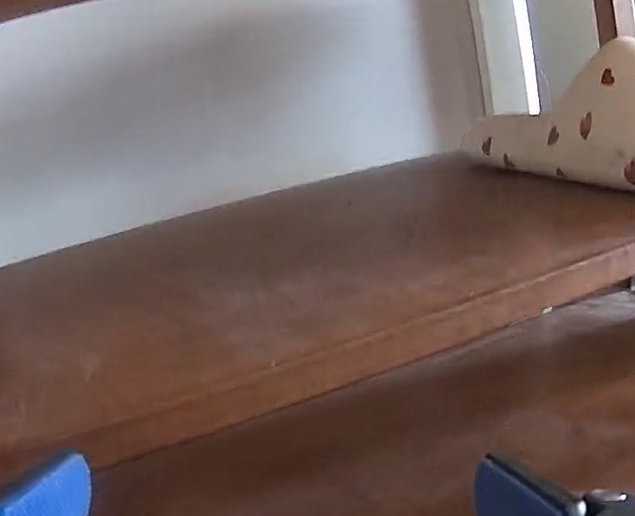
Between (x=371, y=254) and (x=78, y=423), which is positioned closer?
(x=78, y=423)

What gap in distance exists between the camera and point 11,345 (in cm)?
26.3

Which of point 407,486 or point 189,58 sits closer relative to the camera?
point 407,486

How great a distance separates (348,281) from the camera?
0.270 metres

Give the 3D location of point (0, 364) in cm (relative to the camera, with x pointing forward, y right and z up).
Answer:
(24.4, -13.2, -4.3)

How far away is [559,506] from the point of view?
0.100 metres

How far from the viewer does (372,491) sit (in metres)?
0.414

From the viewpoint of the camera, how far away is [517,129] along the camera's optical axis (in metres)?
0.407

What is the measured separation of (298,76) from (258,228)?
0.776ft

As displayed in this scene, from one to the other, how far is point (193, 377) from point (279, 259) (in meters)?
0.118

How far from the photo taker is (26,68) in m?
0.477

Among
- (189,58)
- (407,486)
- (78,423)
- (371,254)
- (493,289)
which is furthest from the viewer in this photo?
(189,58)

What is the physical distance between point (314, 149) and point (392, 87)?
0.099 meters

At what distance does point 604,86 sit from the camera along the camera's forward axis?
1.146 ft

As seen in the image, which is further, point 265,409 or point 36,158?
point 36,158

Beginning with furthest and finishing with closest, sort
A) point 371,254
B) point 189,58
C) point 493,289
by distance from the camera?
1. point 189,58
2. point 371,254
3. point 493,289

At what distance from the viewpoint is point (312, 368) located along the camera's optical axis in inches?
8.19

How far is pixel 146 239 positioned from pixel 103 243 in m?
0.034

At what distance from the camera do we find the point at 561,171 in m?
0.374

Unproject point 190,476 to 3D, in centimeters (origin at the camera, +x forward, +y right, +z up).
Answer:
(45.6, -9.4, -16.2)

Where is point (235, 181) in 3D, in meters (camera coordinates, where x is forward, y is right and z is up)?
(0.570, -0.072, 0.069)

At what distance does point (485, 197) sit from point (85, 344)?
9.28 inches

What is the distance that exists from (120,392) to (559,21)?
0.653m
